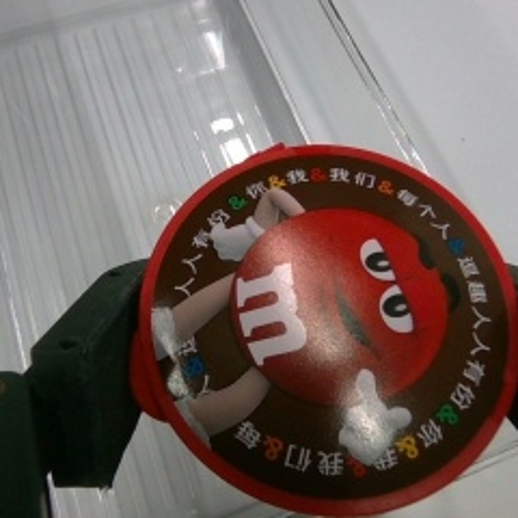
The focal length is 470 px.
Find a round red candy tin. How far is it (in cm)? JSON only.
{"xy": [329, 357], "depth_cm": 7.7}
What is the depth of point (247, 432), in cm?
7.3
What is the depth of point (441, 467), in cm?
7.2
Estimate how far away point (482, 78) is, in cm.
24.4
